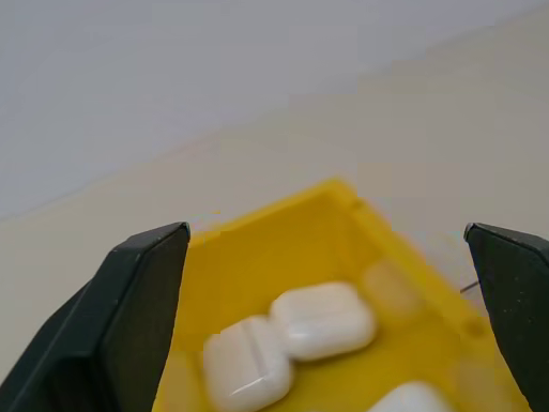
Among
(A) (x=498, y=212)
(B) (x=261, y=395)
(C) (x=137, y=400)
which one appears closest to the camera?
(C) (x=137, y=400)

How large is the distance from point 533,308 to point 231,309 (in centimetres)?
17.1

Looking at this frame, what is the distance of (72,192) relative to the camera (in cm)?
49.7

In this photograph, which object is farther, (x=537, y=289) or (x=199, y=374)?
(x=199, y=374)

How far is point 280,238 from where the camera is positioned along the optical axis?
0.224 meters

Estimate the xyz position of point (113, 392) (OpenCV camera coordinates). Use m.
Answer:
(-0.024, 0.028, 0.062)

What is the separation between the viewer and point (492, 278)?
0.090m

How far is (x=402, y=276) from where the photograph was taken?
0.169 meters

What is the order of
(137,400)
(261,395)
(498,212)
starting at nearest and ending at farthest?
1. (137,400)
2. (261,395)
3. (498,212)

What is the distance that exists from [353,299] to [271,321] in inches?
1.79

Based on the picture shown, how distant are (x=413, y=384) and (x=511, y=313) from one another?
10.1cm

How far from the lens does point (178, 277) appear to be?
9.3 centimetres

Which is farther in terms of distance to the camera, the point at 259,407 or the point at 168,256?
the point at 259,407

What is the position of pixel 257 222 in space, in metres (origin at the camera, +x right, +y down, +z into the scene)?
(-0.009, 0.008, 0.218)

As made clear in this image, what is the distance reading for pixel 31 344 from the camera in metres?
0.061

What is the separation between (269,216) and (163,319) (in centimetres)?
13.9

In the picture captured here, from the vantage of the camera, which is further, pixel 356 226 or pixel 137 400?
pixel 356 226

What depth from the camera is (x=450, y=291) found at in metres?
0.147

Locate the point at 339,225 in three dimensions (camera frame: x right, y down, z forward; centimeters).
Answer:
(3.4, 1.0, 22.2)

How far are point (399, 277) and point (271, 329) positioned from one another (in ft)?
0.263

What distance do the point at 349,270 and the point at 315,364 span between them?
0.174 ft

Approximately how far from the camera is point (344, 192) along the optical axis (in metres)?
0.217

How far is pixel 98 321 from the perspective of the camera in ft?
0.201
